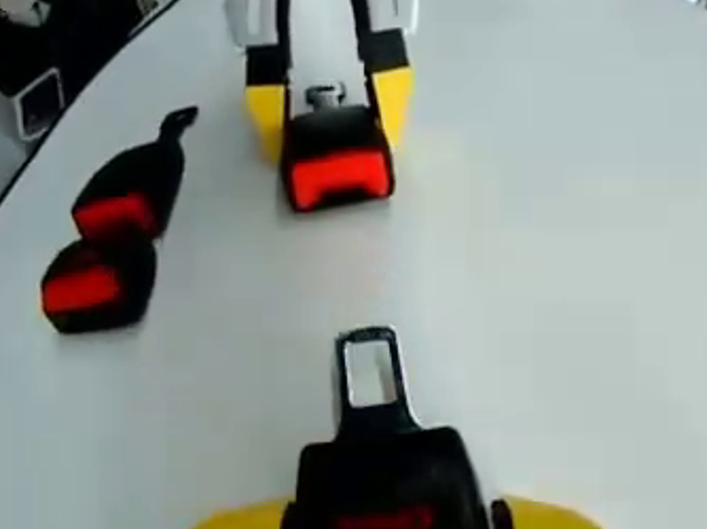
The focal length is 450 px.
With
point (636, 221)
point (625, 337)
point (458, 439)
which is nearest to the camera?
point (458, 439)

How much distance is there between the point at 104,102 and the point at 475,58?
1.192 ft

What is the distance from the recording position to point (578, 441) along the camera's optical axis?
12.8 cm

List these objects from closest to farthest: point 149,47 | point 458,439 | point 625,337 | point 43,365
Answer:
point 458,439 → point 625,337 → point 43,365 → point 149,47

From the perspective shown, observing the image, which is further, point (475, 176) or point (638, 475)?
point (475, 176)

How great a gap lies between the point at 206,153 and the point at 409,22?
15.0 cm

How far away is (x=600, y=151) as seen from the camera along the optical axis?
0.24 metres

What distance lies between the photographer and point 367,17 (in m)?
0.21

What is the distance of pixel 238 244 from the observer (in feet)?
0.69

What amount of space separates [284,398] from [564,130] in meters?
0.23

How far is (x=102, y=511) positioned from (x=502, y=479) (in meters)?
0.14

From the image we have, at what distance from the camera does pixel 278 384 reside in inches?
6.18

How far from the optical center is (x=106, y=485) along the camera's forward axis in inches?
5.22

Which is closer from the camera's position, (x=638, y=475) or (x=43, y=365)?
(x=638, y=475)

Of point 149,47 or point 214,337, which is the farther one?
point 149,47

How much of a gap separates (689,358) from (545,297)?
6.8cm

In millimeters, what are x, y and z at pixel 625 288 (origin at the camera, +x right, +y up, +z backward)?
(117, -8, -168)

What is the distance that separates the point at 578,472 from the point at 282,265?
0.15 metres

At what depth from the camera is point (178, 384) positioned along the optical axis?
0.527 ft

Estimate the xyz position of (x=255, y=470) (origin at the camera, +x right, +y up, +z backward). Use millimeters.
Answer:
(-34, -68, -135)

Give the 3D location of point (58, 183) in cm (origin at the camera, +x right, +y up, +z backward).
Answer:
(-23.1, 6.9, -29.2)

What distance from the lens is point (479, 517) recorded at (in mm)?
97

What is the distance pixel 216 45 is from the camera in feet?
1.49
